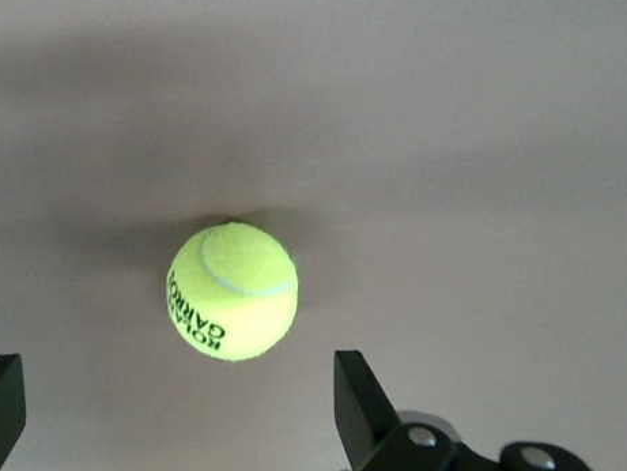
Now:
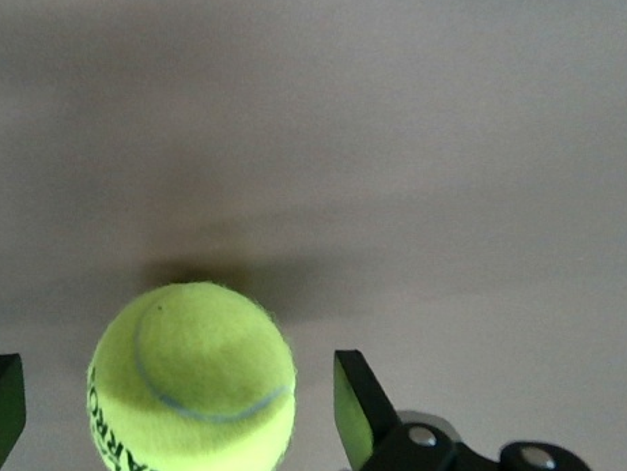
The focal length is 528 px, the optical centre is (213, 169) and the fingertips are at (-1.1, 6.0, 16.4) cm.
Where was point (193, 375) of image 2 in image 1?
[237, 269]
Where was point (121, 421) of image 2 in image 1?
[194, 295]
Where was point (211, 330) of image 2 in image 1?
[247, 246]
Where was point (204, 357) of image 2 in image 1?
[243, 261]
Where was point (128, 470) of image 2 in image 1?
[196, 326]
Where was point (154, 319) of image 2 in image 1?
[212, 239]
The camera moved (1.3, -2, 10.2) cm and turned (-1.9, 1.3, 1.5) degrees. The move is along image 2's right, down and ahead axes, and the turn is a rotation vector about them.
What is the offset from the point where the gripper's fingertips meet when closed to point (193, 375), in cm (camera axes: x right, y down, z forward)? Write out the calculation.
Match in image 1: (237, 269)
Lens distortion: small
With the camera's turn undone = (237, 269) rotated by (1.9, -1.3, -1.5) degrees = (227, 250)
Parallax in y = 250 - 375 = -125 px
Pixels from centre = 250 - 169 = 81 px
Depth = (focal length * move down - pixels from centre * move ahead) / parallax = (528 * (-2) - 81 * 10.2) / (-125) = (-1056 - 826.2) / (-125) = -1882.2 / (-125) = 15.1 cm
Right of the camera = (x - centre x) * depth / focal length = (193 - 213) * 15.1 / 528 = -0.6 cm
Down from the camera = (y - centre y) * depth / focal length = (375 - 169) * 15.1 / 528 = 5.9 cm
Offset = (right, down, depth) - fingertips = (-0.6, 5.9, 15.1) - (-1.1, 6.0, 16.4) = (0.5, -0.1, -1.3) cm
Between the fingers? yes
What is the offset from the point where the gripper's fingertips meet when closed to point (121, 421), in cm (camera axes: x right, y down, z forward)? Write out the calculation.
Match in image 1: (194, 295)
Lens distortion: small
With the camera's turn undone = (194, 295) rotated by (1.9, -1.3, -1.5) degrees = (185, 277)
Parallax in y = 277 - 421 = -144 px
Pixels from centre = 277 - 169 = 108 px
Depth = (focal length * move down - pixels from centre * move ahead) / parallax = (528 * (-2) - 108 * 10.2) / (-144) = (-1056 - 1101.6) / (-144) = -2157.6 / (-144) = 15.0 cm
Right of the camera = (x - centre x) * depth / focal length = (121 - 213) * 15.0 / 528 = -2.6 cm
Down from the camera = (y - centre y) * depth / focal length = (421 - 169) * 15.0 / 528 = 7.2 cm
Offset = (right, down, depth) - fingertips = (-2.6, 7.2, 15.0) - (-1.1, 6.0, 16.4) = (-1.5, 1.2, -1.4) cm
Between the fingers? maybe
